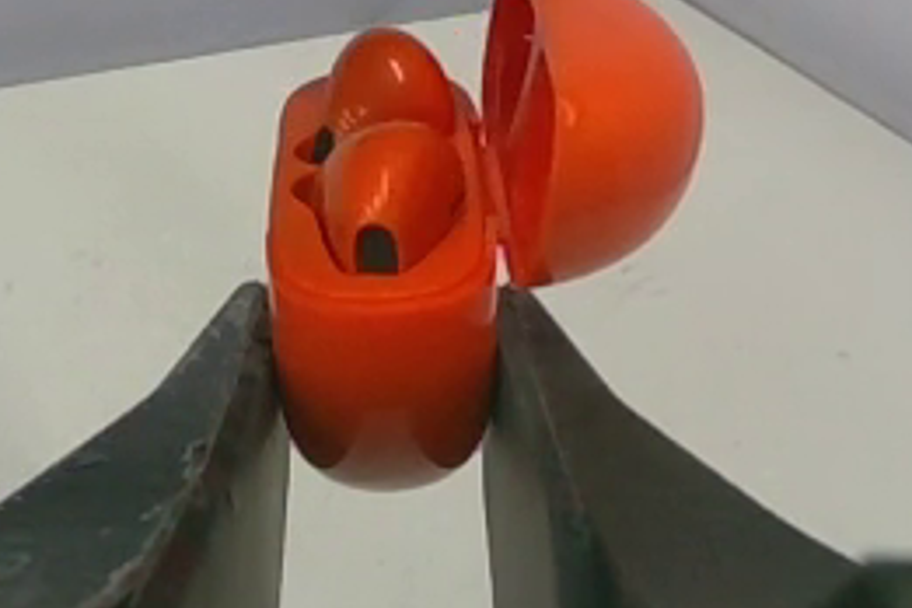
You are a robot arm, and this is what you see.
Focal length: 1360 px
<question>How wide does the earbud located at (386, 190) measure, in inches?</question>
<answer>0.5 inches</answer>
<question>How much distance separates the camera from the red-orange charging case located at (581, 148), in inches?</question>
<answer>4.4 inches</answer>
